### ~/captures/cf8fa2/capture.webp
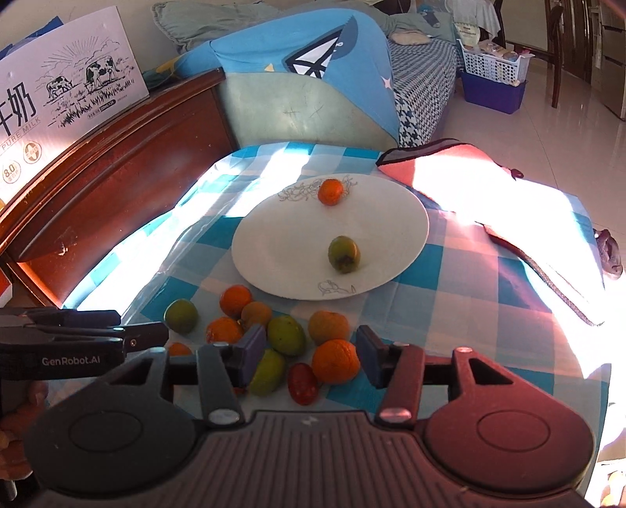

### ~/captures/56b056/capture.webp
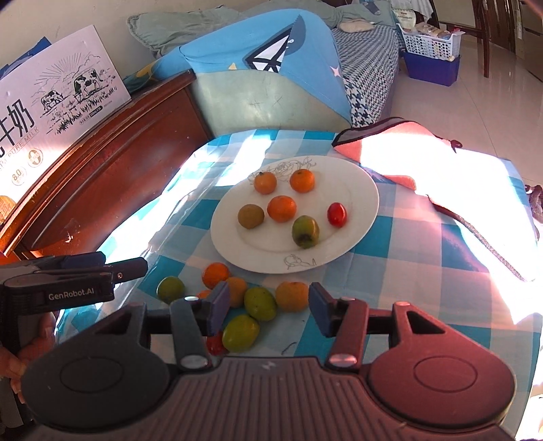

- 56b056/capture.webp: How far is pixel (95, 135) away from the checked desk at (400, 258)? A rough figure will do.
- My estimate is 444 mm.
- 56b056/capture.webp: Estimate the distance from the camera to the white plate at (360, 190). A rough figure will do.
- About 281 mm.
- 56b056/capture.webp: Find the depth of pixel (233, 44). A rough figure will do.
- It's roughly 365 mm from the lens.
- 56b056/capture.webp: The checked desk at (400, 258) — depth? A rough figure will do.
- 220 mm.
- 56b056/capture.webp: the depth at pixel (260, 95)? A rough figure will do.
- Looks like 435 mm.
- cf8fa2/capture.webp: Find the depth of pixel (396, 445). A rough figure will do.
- Approximately 46 mm.
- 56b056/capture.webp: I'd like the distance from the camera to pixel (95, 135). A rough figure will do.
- Looks like 309 mm.
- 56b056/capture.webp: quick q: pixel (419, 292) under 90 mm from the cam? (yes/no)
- No
